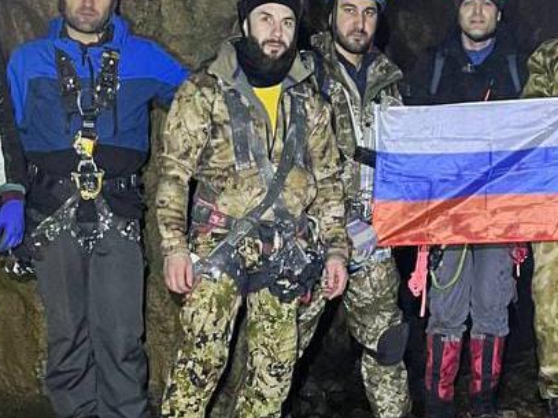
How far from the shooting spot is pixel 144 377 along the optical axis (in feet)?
19.2

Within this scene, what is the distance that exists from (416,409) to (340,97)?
9.96 ft

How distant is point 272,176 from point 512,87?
2182 millimetres

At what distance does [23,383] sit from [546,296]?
3.68 metres

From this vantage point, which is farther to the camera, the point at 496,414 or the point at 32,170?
the point at 496,414

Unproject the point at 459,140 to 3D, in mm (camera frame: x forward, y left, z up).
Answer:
(6363, -1235, 469)

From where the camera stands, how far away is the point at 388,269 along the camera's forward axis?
21.1ft

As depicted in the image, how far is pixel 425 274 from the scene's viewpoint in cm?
664

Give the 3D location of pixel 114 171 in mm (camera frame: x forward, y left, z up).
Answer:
(5712, 950, 215)

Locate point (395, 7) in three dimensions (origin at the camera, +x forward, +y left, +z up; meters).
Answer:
(11.08, -1.38, 2.37)

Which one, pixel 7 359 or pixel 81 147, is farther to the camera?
pixel 7 359

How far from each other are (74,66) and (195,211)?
107 cm

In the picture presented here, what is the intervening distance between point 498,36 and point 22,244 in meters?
3.60

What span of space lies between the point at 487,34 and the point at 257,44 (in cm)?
208

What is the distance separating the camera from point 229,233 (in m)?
5.54

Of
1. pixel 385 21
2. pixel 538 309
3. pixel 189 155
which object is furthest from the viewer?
pixel 385 21

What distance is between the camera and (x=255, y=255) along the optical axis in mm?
5561

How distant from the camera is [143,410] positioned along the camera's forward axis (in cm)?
581

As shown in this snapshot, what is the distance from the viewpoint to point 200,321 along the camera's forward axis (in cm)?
553

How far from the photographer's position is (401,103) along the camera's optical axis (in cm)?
647

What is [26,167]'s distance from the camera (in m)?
5.74

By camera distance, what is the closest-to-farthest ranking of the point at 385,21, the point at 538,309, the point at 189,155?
the point at 189,155, the point at 538,309, the point at 385,21
